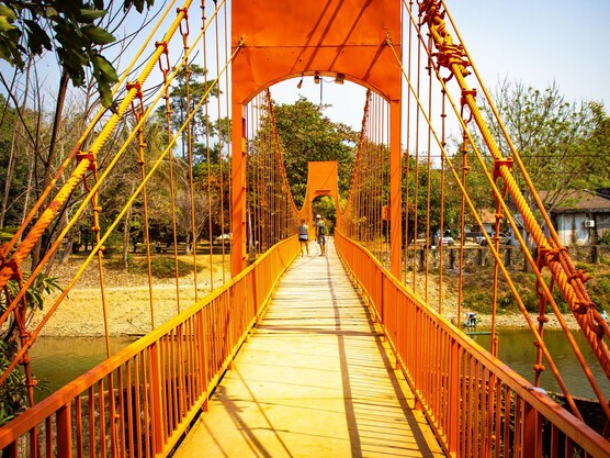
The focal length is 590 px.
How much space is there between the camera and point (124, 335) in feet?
80.8

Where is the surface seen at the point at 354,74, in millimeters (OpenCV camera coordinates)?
(721, -2232, 8571)

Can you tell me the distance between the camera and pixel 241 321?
741 cm

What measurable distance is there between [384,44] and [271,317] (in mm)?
4604

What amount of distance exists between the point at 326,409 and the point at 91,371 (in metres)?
2.72

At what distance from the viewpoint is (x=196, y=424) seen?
460cm

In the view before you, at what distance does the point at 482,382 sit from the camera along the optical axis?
10.3ft

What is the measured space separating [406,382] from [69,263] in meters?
28.1

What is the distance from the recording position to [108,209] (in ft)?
87.1

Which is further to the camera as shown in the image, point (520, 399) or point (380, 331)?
point (380, 331)

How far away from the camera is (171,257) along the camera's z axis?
3597 cm

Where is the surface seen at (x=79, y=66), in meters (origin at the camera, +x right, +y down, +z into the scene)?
(-0.95, -0.68, 2.51)

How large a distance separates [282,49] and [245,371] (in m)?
4.68

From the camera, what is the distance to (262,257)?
1036cm

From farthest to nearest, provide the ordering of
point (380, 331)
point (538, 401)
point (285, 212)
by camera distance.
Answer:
point (285, 212), point (380, 331), point (538, 401)

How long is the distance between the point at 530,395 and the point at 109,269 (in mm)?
32245

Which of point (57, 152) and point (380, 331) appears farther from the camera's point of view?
point (57, 152)

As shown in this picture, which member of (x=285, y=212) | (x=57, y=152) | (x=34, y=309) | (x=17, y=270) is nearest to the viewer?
(x=17, y=270)

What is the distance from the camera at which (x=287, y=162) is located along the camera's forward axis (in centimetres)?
4155

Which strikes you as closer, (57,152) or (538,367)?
(538,367)

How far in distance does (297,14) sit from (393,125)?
6.86ft

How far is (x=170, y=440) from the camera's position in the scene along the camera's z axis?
12.5 feet

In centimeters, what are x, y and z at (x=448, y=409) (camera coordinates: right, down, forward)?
(92, 115, 381)
